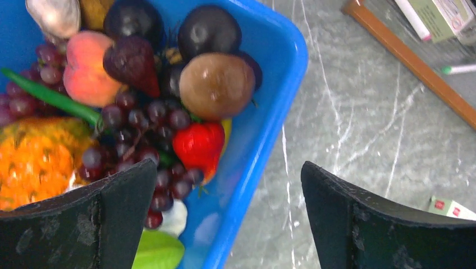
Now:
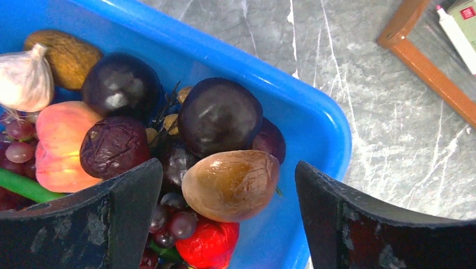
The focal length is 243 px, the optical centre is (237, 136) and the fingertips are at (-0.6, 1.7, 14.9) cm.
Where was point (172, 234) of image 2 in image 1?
[171, 126]
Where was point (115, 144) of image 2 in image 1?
[132, 48]
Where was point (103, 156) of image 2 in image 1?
[123, 54]
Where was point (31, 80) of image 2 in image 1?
[67, 10]
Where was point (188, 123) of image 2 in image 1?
[184, 38]
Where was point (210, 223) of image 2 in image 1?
[200, 124]
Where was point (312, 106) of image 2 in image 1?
[278, 26]
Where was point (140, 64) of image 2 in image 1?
[148, 4]
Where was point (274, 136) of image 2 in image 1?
[253, 62]
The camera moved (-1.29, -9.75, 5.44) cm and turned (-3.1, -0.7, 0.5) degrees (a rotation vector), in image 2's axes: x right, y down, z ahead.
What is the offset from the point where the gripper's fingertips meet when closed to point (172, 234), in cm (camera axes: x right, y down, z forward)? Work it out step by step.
Match in image 1: (171, 126)
Lens distortion: small
With the camera's turn undone = (171, 126) rotated by (3.1, 0.7, -0.5) degrees = (174, 113)
Parallax in y = 113 - 234 = -121 px
Pixels from centre = 113 - 136 = -23 px
Depth = (focal length * move down - pixels from centre * move ahead) / parallax = (243 * (-9.75) - (-23) * 5.44) / (-121) = (-2369.25 - (-125.12)) / (-121) = -2244.13 / (-121) = 18.5 cm
Right of the camera = (x - centre x) * depth / focal length = (172 - 237) * 18.5 / 243 = -4.9 cm
Down from the camera = (y - centre y) * depth / focal length = (234 - 136) * 18.5 / 243 = 7.5 cm
Offset = (right, down, depth) - fingertips = (-4.9, 7.5, 18.5) - (-0.6, 1.7, 14.9) = (-4.3, 5.8, 3.6) cm
Between the fingers? no
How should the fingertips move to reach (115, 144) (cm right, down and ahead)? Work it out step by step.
Match in image 1: (132, 48)
Lens distortion: small
With the camera's turn undone = (132, 48) rotated by (3.1, 0.7, -0.5) degrees = (132, 34)
Parallax in y = 34 - 144 = -110 px
Pixels from centre = 34 - 136 = -102 px
Depth = (focal length * move down - pixels from centre * move ahead) / parallax = (243 * (-9.75) - (-102) * 5.44) / (-110) = (-2369.25 - (-554.88)) / (-110) = -1814.37 / (-110) = 16.5 cm
Right of the camera = (x - centre x) * depth / focal length = (115 - 237) * 16.5 / 243 = -8.3 cm
Down from the camera = (y - centre y) * depth / focal length = (144 - 136) * 16.5 / 243 = 0.5 cm
Offset = (right, down, depth) - fingertips = (-8.3, 0.5, 16.5) - (-0.6, 1.7, 14.9) = (-7.7, -1.2, 1.6) cm
Between the fingers? no
